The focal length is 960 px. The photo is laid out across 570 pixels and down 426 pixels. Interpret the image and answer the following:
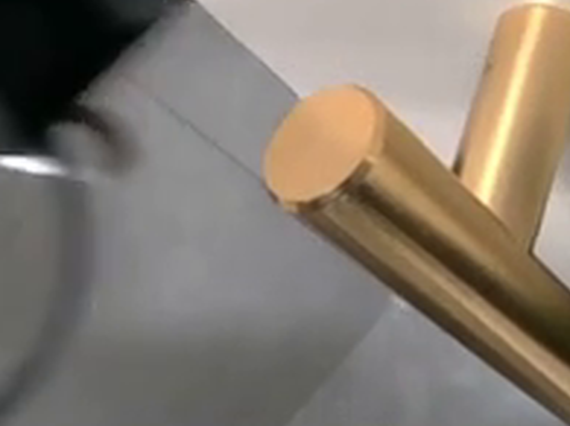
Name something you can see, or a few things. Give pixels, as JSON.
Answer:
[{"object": "handle", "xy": [489, 264]}]

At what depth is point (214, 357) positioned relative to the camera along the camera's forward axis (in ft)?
2.814

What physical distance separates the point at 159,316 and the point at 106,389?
8.4cm

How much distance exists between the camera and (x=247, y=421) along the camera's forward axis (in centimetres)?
92.5

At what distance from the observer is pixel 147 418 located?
86.4 centimetres

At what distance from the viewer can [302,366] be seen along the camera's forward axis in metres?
0.913

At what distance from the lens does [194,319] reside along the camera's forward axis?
0.820 m

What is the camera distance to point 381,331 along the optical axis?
3.077 ft

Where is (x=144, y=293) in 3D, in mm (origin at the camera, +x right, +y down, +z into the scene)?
(-118, 67, 782)

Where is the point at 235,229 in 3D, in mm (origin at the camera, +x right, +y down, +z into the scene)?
(-44, 13, 790)

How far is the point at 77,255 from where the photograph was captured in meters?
0.729

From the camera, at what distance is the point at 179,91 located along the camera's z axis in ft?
2.258
